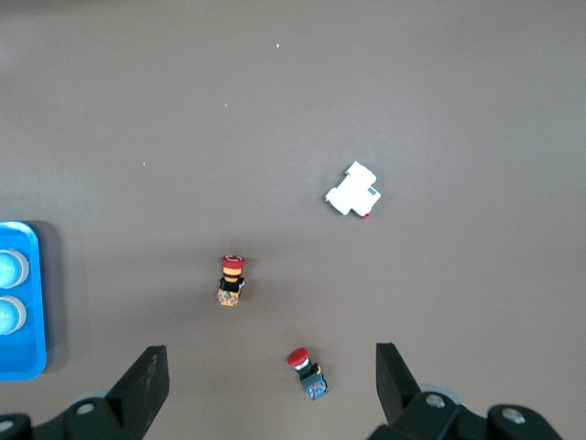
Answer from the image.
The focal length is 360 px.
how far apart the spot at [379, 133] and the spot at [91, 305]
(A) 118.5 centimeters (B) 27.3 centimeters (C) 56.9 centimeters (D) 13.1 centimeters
(C) 56.9 centimeters

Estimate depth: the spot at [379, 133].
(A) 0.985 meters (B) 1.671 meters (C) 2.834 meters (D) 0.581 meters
(D) 0.581 meters

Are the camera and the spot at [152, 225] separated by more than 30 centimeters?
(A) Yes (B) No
(A) Yes

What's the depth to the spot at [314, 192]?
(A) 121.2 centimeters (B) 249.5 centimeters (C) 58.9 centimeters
(C) 58.9 centimeters

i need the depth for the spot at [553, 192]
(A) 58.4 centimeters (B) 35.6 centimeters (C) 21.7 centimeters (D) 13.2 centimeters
(A) 58.4 centimeters

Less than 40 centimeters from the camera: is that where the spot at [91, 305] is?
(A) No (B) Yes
(A) No

